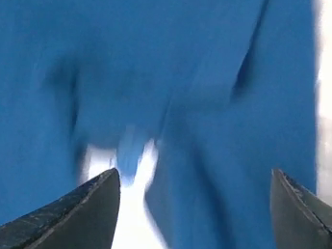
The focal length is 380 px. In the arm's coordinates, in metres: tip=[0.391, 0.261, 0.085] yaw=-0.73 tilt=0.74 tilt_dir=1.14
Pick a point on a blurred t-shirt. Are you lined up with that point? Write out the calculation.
Blurred t-shirt: pixel (180, 47)
Spot straight below the gripper: (229, 144)
Gap right in the image ≈ -0.026 m
Gap up in the image ≈ 0.053 m
Image right, in the arm's axes = (cos(yaw), sin(yaw)) = (cos(-0.73), sin(-0.73)) = (0.745, -0.667)
Image up, in the arm's axes = (-sin(yaw), cos(yaw)) = (0.667, 0.745)
Move = gap right * image right + gap up * image up = -0.026 * (0.745, -0.667) + 0.053 * (0.667, 0.745) = (0.016, 0.057) m
New position = tip + move = (0.391, 0.261) + (0.016, 0.057) = (0.407, 0.318) m
Distance to move = sqrt(0.016^2 + 0.057^2) = 0.059 m
Lined up (within 0.02 m)? 0.059 >= 0.02, so no
